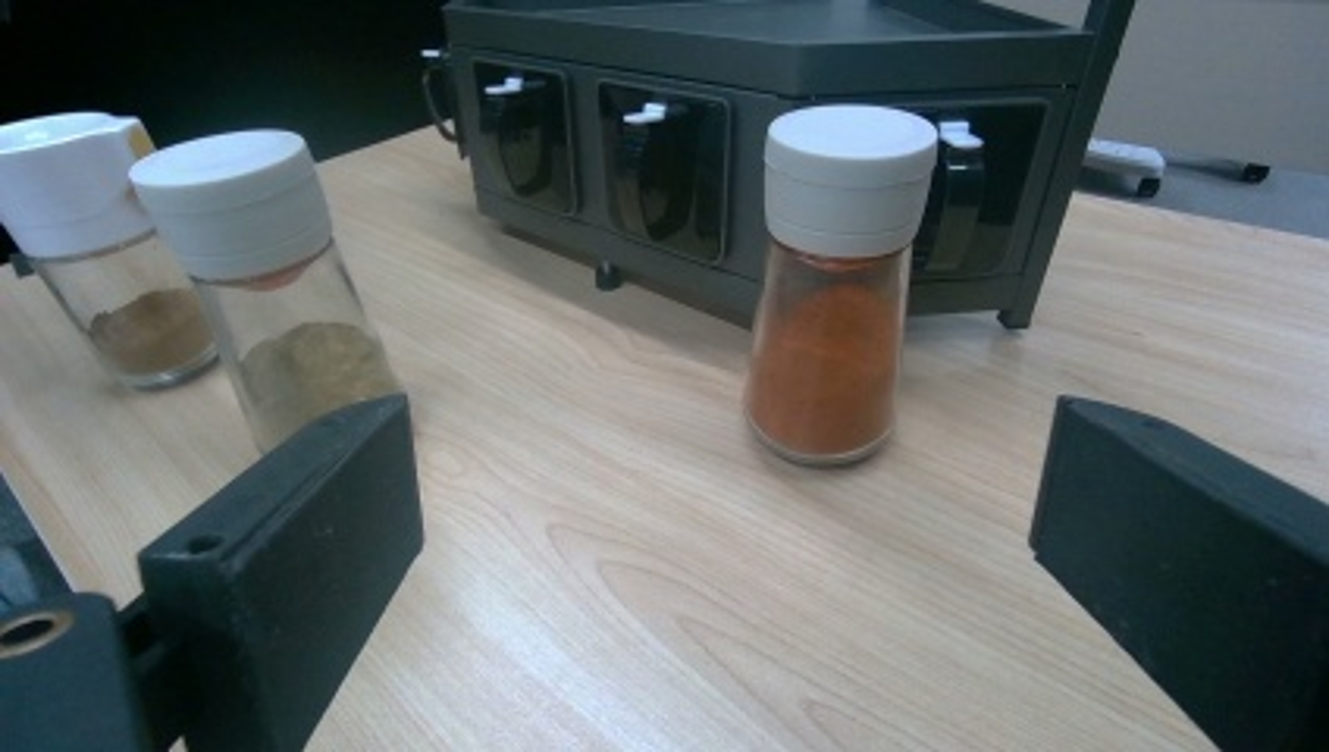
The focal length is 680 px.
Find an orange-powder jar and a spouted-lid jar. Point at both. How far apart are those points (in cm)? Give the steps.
Orange-powder jar: pixel (832, 283), depth ≈ 24.9 cm
Spouted-lid jar: pixel (98, 236), depth ≈ 32.2 cm
Offset across the image ≈ 33.2 cm
Depth offset = 32.2 - 24.9 = 7.3 cm
Total distance = sqrt(offset across the image^2 + depth offset^2) = sqrt(33.2^2 + 7.3^2) = 34.0 cm
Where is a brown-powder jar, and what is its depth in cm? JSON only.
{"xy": [267, 283], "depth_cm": 25.6}
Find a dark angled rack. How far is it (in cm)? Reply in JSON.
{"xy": [753, 108], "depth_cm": 30.7}
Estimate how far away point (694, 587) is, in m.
0.253
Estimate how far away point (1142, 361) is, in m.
0.350
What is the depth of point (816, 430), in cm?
28.5
